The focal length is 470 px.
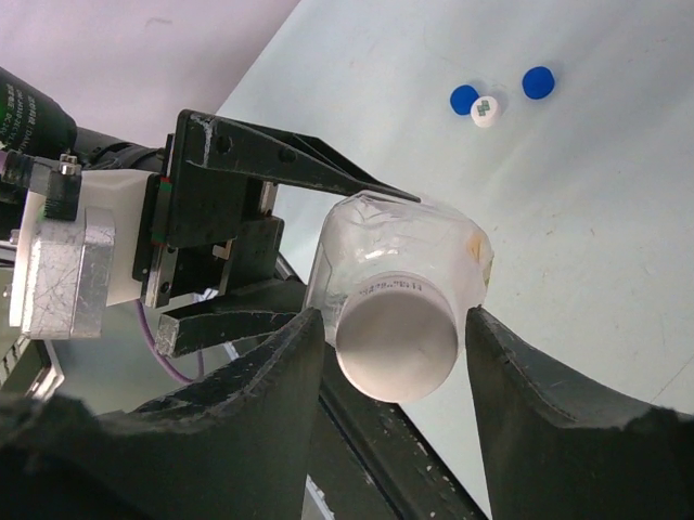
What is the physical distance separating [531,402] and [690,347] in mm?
350

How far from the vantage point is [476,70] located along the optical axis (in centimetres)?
49.5

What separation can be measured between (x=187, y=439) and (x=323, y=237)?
159mm

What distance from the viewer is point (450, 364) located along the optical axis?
0.145 m

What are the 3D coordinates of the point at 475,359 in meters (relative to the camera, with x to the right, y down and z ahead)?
(0.034, 0.027, 0.122)

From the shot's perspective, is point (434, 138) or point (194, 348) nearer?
point (194, 348)

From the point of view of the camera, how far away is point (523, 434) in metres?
0.073

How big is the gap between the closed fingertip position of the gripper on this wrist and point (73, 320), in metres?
0.111

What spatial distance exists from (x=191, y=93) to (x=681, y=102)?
2.185 ft

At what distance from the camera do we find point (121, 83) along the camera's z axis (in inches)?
27.32

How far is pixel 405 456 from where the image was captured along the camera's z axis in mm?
438

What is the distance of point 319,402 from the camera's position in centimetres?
50.4

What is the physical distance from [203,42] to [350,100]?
10.92 inches

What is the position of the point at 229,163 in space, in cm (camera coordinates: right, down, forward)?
(-5.1, -4.2, 20.9)

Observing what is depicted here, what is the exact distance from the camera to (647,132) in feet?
1.251

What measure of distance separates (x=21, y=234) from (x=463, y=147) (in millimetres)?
406

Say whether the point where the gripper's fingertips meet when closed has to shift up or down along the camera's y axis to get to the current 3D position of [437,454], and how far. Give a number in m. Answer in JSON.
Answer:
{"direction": "down", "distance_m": 0.163}

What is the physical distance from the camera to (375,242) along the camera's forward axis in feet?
0.625

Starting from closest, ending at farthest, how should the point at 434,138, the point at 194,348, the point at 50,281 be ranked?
the point at 50,281 → the point at 194,348 → the point at 434,138

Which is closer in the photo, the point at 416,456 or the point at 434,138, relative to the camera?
the point at 416,456

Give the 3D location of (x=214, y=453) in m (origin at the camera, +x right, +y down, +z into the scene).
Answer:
(-0.018, 0.026, 0.065)

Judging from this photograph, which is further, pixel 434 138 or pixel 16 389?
pixel 16 389

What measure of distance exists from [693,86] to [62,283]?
0.468 m

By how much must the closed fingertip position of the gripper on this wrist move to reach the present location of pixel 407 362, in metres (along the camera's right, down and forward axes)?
(0.004, 0.014, -0.003)

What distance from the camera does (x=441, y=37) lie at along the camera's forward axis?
0.533 m

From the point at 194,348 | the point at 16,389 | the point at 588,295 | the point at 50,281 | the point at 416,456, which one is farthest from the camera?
the point at 16,389

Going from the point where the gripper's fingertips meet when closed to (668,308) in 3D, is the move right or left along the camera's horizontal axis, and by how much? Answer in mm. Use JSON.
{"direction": "right", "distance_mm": 240}
